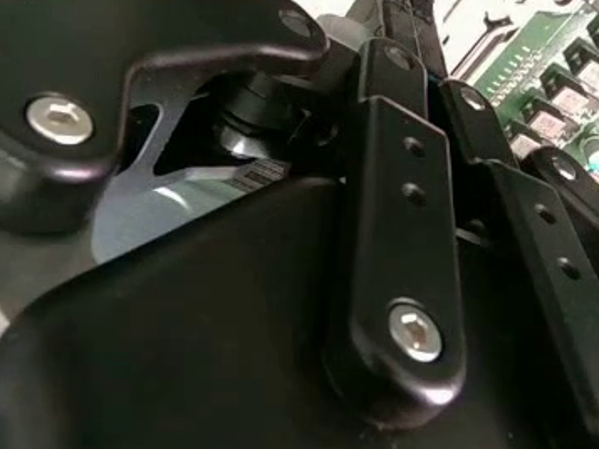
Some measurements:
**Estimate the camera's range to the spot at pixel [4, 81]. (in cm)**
7.6 cm

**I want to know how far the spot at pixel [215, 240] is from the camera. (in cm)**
7.8 cm

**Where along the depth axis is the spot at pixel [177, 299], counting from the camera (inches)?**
2.8 in

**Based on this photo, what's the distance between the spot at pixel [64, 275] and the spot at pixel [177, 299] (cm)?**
1.5 cm

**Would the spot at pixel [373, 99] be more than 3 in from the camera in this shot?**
Yep

